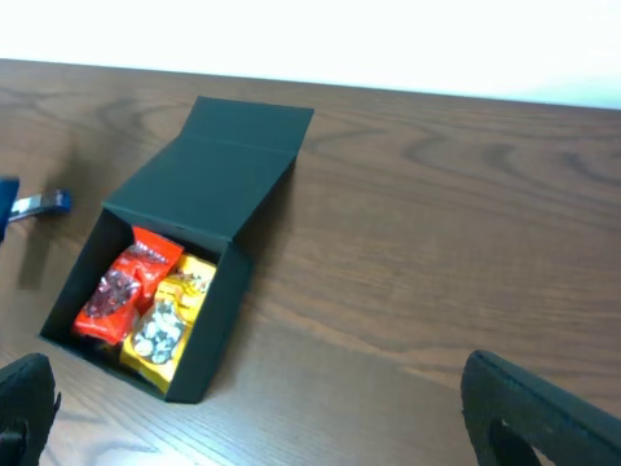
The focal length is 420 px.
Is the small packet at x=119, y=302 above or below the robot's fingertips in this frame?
Above
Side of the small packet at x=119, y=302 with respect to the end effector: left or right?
Left
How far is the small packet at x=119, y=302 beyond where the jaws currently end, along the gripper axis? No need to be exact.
14 in
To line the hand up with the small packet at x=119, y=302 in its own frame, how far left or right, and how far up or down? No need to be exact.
Left by 6 in and down by 8 in
